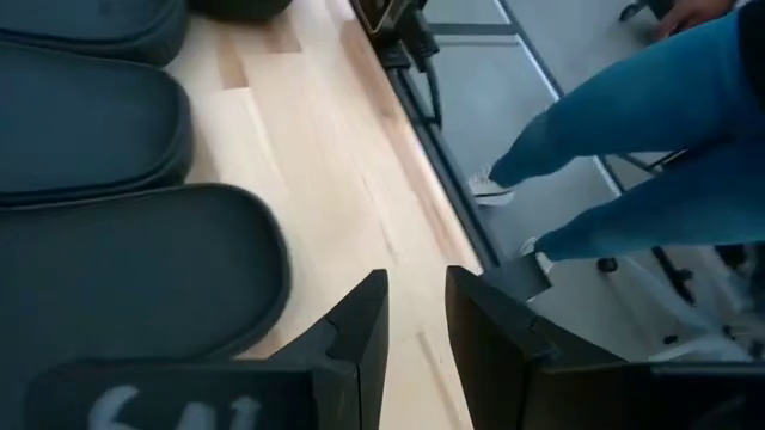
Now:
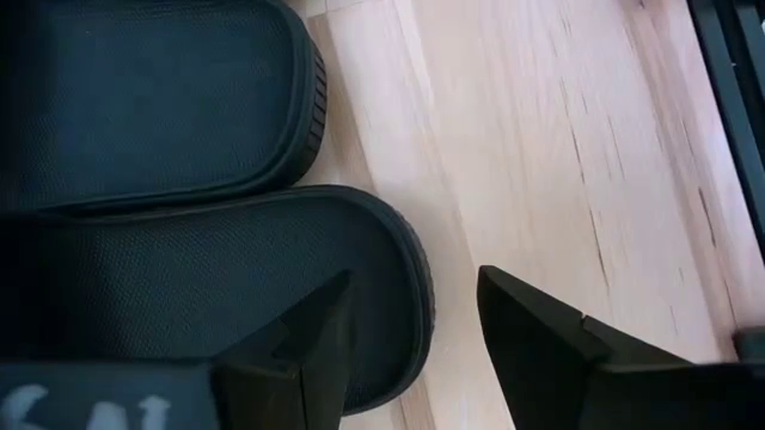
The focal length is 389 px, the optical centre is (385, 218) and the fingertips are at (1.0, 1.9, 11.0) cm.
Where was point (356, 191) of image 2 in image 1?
[236, 187]
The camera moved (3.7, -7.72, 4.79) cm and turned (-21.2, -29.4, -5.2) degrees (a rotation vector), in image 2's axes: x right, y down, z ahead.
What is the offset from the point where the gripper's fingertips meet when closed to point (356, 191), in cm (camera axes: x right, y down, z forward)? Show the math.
In image 1: (236, 187)
Lens distortion: small
Corrected for the turn = (236, 187) rotated by (21.2, 29.4, 5.2) degrees = (451, 29)
Disparity in y = 29 − 191 = -162 px
Pixels from centre = 29 − 218 = -189 px
Depth = (focal length × move down − pixels from centre × move ahead) / disparity = (389 × (-7.72) − (-189) × 4.79) / (-162) = (-3003.08 − (-905.31)) / (-162) = -2097.77 / (-162) = 12.9 cm
Right of the camera = (x − centre x) × depth / focal length = (356 − 385) × 12.9 / 389 = -1.0 cm
Down from the camera = (y − centre y) × depth / focal length = (191 − 218) × 12.9 / 389 = -0.9 cm
Offset = (right, down, depth) − fingertips = (-1.0, -0.9, 12.9) − (1.0, 1.9, 11.0) = (-2.0, -2.8, 1.9) cm
Would the fingertips close on that exact spot? no
